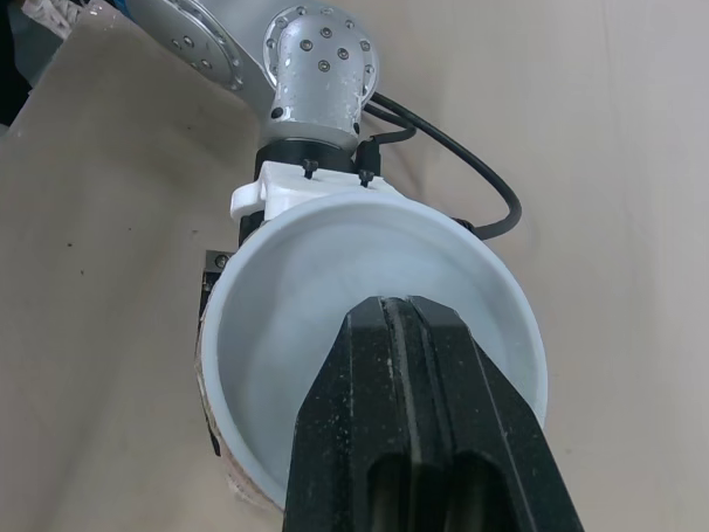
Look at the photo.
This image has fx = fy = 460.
Input: what is distance of the surface at 371,343 to the camera
(A) 1.5 inches
(B) 2.8 inches
Output: (B)
Input: Compute the norm of the vector from the surface at 45,118 to the white lid at 290,327.
(A) 6.1 inches
(B) 9.4 inches
Output: (B)
Input: How far is the surface at 371,343 to the surface at 190,519?
(A) 10.4 inches
(B) 16.2 inches
(C) 25.2 inches
(D) 6.7 inches
Output: (D)
Input: Find out if the surface at 176,517 is farther than 3 inches from the camera
(A) No
(B) Yes
Output: (B)
Input: What distance separates the surface at 282,70 from the surface at 260,140?
(A) 0.8 inches
(B) 1.3 inches
Output: (B)
